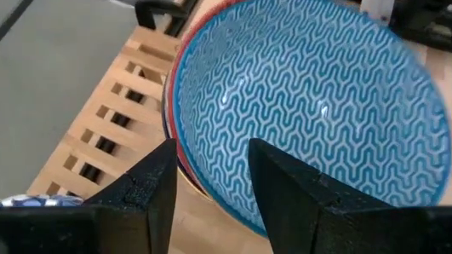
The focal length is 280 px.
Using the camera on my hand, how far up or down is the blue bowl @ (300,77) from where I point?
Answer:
About 13 millimetres up.
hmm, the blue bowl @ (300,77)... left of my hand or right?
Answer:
Confirmed: right.
